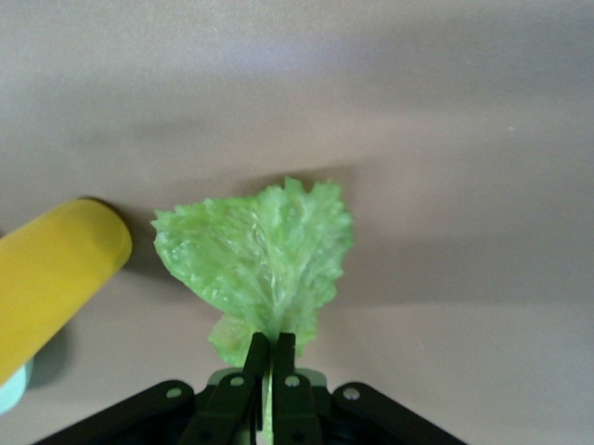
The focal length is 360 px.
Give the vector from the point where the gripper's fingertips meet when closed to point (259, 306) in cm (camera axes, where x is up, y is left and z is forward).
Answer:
(2.5, 0.6, -1.3)

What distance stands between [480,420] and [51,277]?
264 mm

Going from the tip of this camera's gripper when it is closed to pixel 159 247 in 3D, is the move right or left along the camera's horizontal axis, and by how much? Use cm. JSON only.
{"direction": "left", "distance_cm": 4.8}

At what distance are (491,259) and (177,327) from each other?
194 millimetres

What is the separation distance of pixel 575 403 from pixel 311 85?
24.1cm

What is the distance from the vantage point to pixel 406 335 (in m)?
0.210

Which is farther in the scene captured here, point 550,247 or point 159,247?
point 550,247

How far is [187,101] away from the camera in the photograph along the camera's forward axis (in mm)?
164

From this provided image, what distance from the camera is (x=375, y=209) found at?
6.91 inches

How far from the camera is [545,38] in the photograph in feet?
0.434

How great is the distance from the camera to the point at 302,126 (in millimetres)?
162

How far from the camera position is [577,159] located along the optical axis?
0.494 feet

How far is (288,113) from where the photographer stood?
0.160 m

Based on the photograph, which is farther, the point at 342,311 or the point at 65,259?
the point at 342,311

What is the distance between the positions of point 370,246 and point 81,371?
0.827 ft

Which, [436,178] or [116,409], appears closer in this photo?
[116,409]

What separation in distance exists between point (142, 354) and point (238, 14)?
23.0 cm

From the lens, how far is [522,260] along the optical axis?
0.176 meters

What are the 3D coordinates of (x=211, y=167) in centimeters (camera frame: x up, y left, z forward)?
(2.8, 4.4, 17.8)

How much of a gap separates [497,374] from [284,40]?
0.715ft

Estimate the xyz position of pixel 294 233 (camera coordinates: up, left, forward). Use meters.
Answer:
(-0.004, 0.002, 0.150)

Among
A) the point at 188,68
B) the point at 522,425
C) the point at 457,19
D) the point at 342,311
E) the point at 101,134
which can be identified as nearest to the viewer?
the point at 457,19

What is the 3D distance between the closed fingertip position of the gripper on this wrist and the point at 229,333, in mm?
23

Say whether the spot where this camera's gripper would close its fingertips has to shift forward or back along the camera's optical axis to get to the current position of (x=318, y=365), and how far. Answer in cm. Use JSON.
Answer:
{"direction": "forward", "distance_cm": 7.0}

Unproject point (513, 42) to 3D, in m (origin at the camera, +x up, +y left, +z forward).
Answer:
(0.069, -0.081, 0.135)

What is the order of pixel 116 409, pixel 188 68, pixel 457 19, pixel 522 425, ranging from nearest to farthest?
pixel 116 409 → pixel 457 19 → pixel 188 68 → pixel 522 425

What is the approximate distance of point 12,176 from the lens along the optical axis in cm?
20.1
